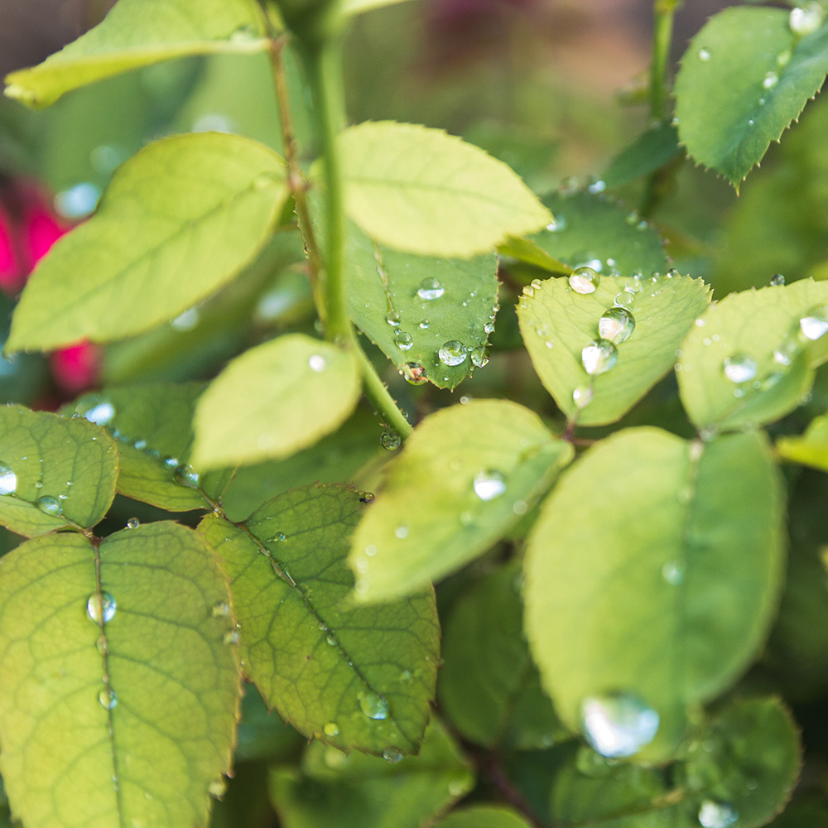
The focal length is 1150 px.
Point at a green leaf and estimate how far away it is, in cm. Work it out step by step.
Position in the image: (653, 575)
Edge pixels: (581, 726), (720, 438)
Span in the image = sqrt((720 - 581)^2 + (726 - 438)^2) = 320 px
True span: about 3.6 cm
Distance = focal length * true span / span in the image = 1150 * 3.6 / 320 = 12.9 cm
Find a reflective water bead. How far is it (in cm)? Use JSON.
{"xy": [618, 724], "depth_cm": 12.4}
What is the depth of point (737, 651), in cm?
12.1
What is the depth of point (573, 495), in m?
0.136
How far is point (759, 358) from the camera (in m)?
0.159
